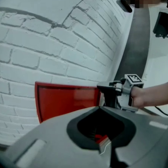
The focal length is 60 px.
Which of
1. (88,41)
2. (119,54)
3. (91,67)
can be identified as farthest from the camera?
(119,54)

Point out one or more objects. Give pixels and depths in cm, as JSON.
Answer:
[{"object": "dark vertical strip", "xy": [136, 43], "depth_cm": 28.3}]

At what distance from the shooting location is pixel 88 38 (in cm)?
22.2

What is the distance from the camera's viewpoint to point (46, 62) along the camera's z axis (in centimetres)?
19.5

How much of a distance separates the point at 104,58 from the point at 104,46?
0.077 meters

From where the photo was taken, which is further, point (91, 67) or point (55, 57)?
point (91, 67)

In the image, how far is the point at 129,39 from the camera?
12.89 inches

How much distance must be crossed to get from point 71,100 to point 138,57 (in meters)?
0.562

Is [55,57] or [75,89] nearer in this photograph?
[55,57]

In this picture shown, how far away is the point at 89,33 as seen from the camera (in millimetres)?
213

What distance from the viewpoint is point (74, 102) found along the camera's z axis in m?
0.299

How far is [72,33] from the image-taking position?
0.610 ft

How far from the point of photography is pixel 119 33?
0.291 metres

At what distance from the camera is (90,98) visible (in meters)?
0.359

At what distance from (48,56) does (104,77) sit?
1.116 feet

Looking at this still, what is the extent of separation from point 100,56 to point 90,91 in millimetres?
218

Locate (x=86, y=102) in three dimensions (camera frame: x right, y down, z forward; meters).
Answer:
(0.014, 0.115, 0.350)

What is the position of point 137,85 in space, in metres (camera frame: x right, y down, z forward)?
(0.188, 0.008, 0.148)
